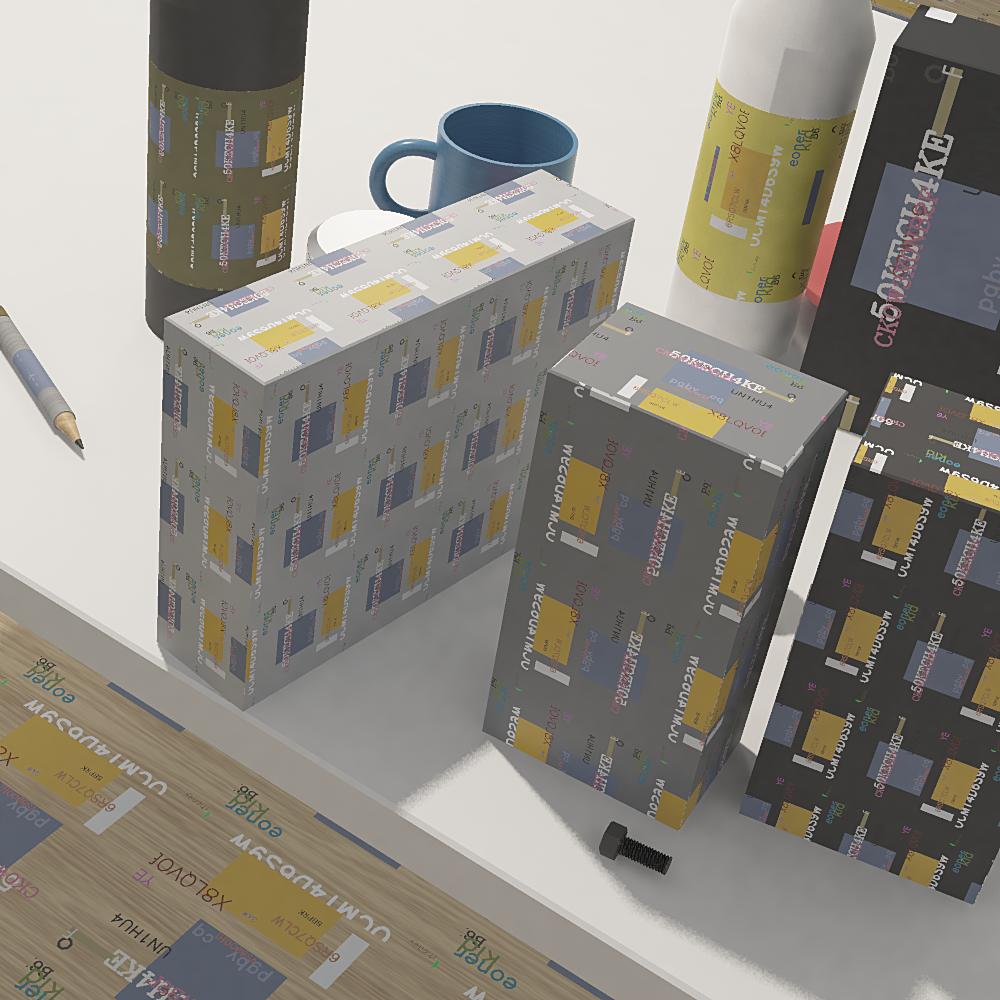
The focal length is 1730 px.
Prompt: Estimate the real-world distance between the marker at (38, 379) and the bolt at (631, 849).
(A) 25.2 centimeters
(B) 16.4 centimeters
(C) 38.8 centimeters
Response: C

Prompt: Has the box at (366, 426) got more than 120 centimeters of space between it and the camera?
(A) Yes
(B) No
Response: B

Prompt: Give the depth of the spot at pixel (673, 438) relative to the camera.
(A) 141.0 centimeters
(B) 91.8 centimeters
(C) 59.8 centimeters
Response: C

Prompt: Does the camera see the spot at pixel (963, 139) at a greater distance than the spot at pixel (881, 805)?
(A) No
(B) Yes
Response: B

